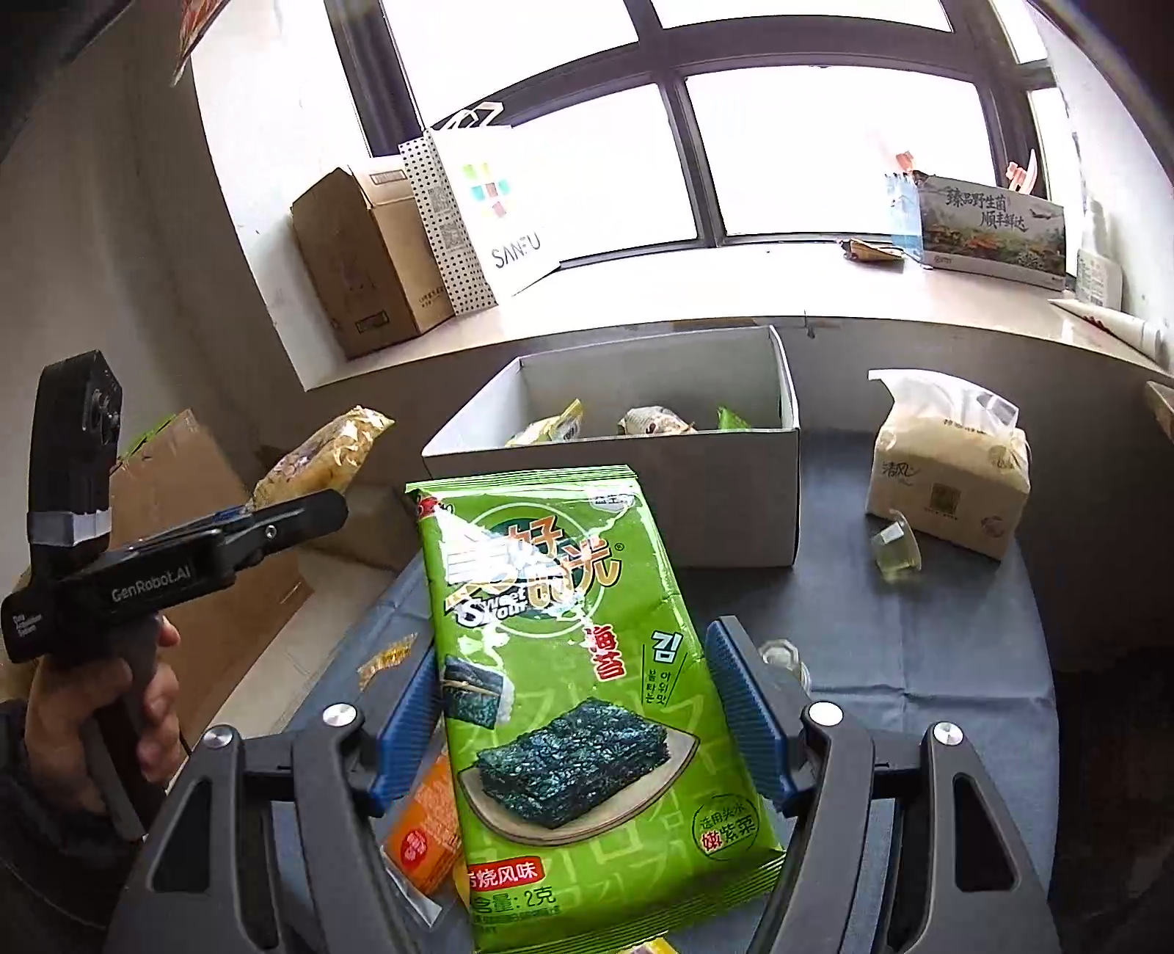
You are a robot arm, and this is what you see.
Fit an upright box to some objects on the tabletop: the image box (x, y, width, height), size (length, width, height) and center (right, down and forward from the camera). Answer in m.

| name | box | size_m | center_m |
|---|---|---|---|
| small clear plastic cup | [871, 510, 51, 70] | [0.041, 0.022, 0.037] | [0.228, 0.049, 0.272] |

